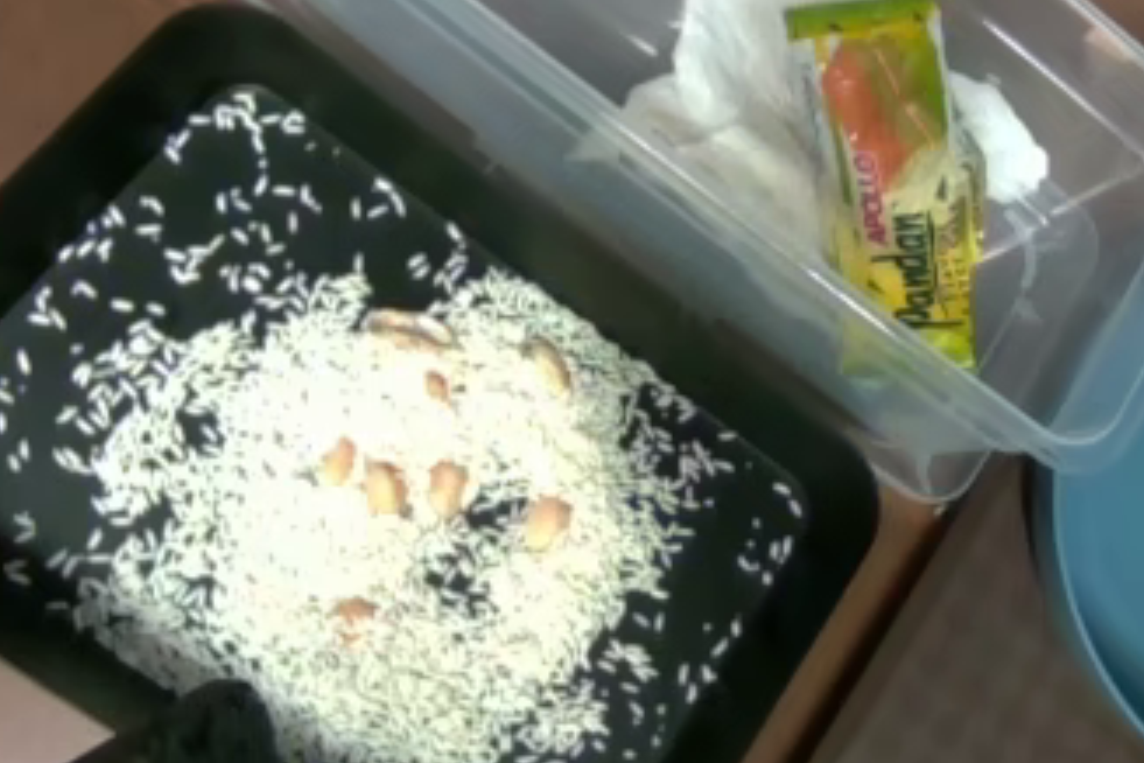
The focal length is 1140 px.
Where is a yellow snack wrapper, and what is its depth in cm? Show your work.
Location: (865, 40)
Endpoints: (828, 197), (979, 170)
Span in the image = √((979 − 828)² + (197 − 170)²) = 153 px
True span ≈ 5.3 cm
Depth = focal length × true span ÷ span in the image = 1140 × 5.3 ÷ 153 = 39.5 cm
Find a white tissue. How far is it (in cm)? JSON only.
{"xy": [718, 117], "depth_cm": 40.5}
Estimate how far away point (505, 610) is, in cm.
36.9
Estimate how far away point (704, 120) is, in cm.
40.6
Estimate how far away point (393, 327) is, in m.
0.38
